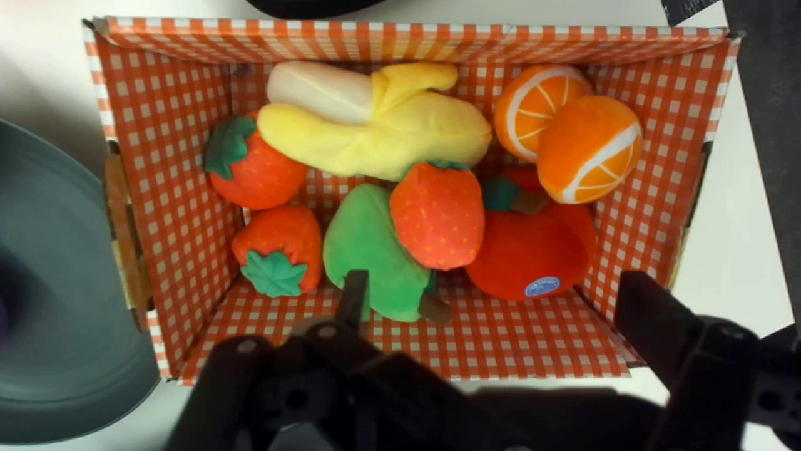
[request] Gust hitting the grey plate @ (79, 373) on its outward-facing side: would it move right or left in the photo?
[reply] Right
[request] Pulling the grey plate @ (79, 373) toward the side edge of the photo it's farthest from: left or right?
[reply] Right
